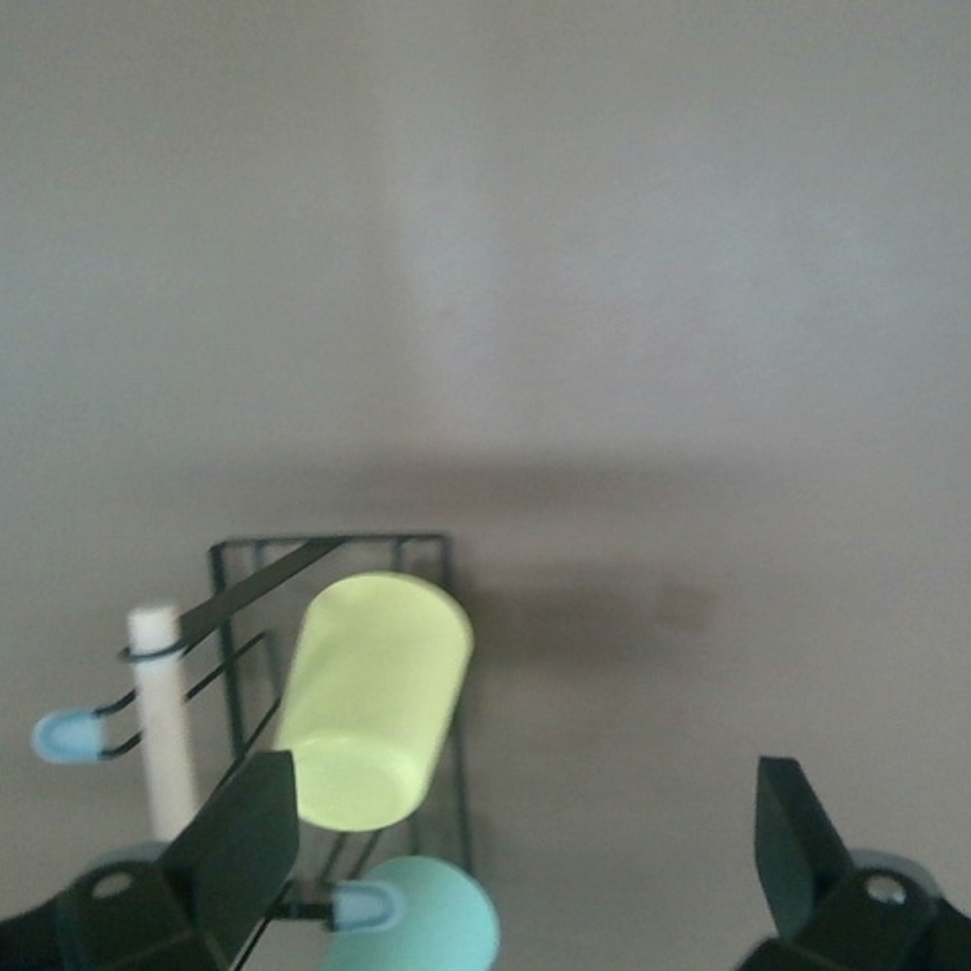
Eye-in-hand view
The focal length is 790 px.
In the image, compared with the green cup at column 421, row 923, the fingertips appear higher.
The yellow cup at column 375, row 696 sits 144 millimetres from the gripper's fingertips.
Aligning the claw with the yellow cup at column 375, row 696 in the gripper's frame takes 66 millimetres to the left and 32 millimetres down.
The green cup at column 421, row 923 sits 197 millimetres from the gripper's fingertips.
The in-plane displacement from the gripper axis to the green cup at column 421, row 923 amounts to 54 millimetres to the left and 132 millimetres down.
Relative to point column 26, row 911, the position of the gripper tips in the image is higher.
